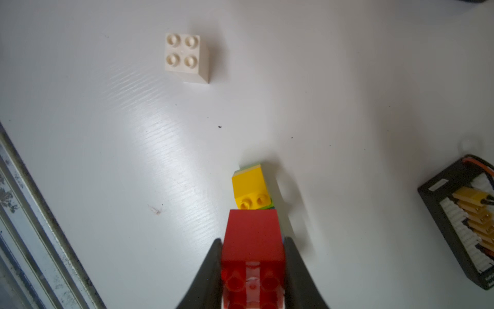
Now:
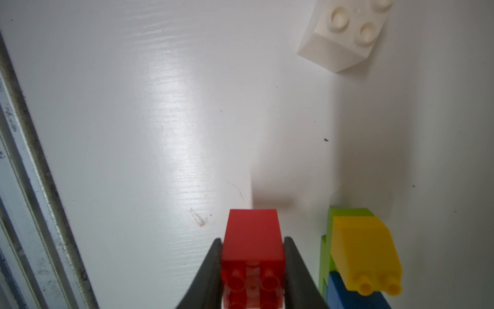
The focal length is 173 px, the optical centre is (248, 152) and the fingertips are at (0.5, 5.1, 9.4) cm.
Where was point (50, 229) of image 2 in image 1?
[57, 250]
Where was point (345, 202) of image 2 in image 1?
[247, 160]
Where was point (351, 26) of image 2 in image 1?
[181, 61]
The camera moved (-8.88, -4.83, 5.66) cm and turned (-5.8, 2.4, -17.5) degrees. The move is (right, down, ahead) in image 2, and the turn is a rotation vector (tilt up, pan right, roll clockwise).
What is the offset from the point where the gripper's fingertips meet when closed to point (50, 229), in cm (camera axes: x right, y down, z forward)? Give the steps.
Same point in image 1: (57, 250)
Lens distortion: small
Corrected for the turn = (57, 250) rotated by (5.8, -2.4, 17.5) degrees = (28, 170)
Shift in y = 170 - 229 = -59 px
Pixels from centre = 170 - 152 = 18 px
Depth = (focal length · move down - pixels from centre · move ahead) / shift = (173 · (-4.83) - 18 · 5.66) / (-59) = (-835.59 - 101.88) / (-59) = -937.47 / (-59) = 15.9 cm
Right of the camera ≈ -18.2 cm
Down from the camera ≈ 6.6 cm
From the fingertips = (right, down, depth) - fingertips = (-18.2, 6.6, 15.9) - (0.5, 5.1, 9.4) = (-18.7, 1.5, 6.5) cm
Between the fingers? no
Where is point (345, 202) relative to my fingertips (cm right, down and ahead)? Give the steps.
Same point in image 1: (247, 160)
Lens distortion: small
Corrected for the turn = (247, 160) rotated by (5.8, -2.4, 17.5) degrees = (240, 141)
Shift in x = 240 - 345 = -105 px
Pixels from centre = 240 - 248 = -8 px
Depth = (focal length · move right - pixels from centre · move ahead) / shift = (173 · (-8.88) - (-8) · 5.66) / (-105) = (-1536.24 - (-45.28)) / (-105) = -1490.96 / (-105) = 14.2 cm
Right of the camera ≈ 7.9 cm
Down from the camera ≈ 3.8 cm
From the fingertips = (right, down, depth) - fingertips = (7.9, 3.8, 14.2) - (0.5, 5.1, 9.4) = (7.4, -1.3, 4.8) cm
Between the fingers? no
